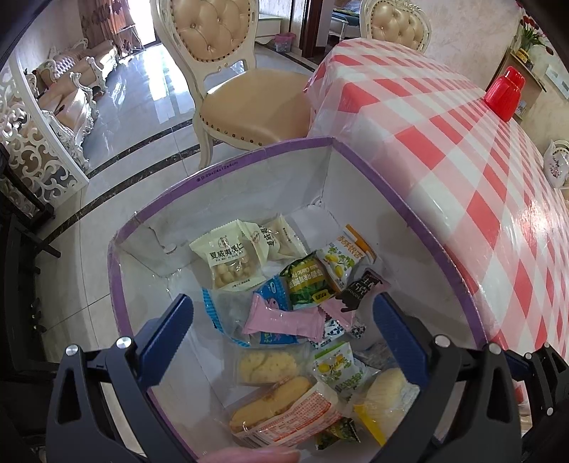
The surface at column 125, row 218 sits 0.948m from the camera.
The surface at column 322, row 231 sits 0.284m from the camera.
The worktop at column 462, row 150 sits 0.215m from the camera.
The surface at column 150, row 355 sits 0.061m from the camera.
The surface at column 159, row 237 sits 0.198m from the camera.
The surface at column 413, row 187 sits 0.173m from the camera.
